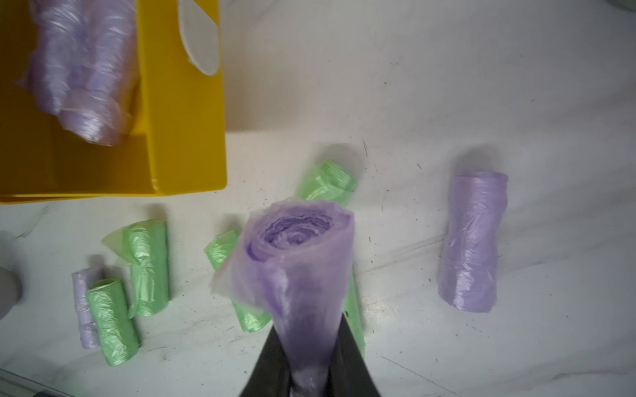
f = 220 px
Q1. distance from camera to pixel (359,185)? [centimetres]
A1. 22.5 centimeters

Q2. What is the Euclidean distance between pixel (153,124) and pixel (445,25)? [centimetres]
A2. 24.1 centimeters

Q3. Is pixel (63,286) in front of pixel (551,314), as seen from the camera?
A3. No

